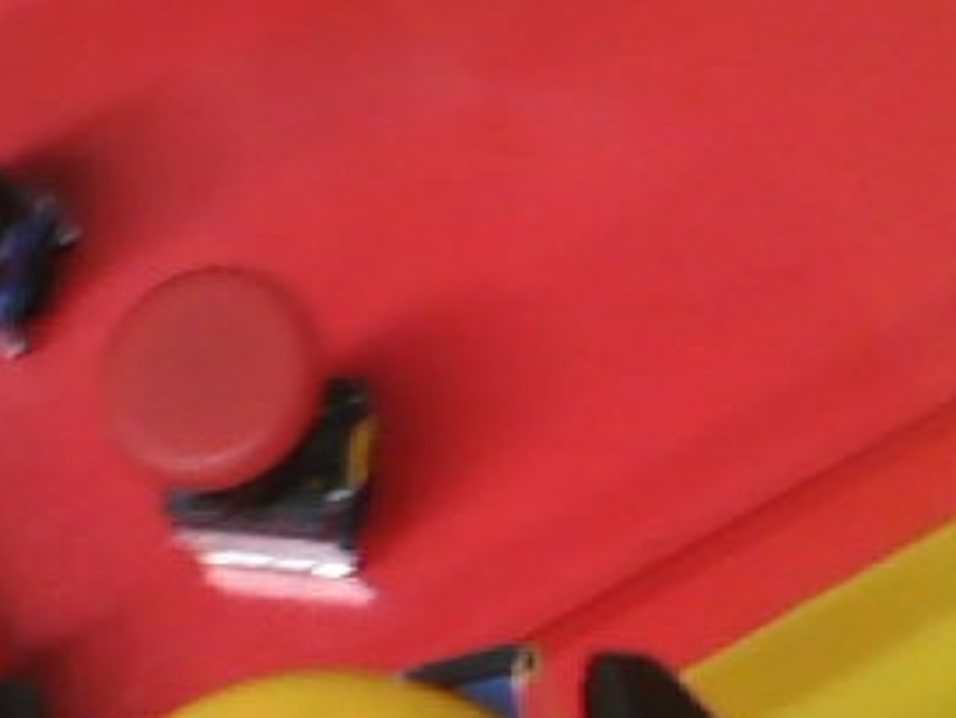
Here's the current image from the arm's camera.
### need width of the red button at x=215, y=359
I'd say 34 millimeters.

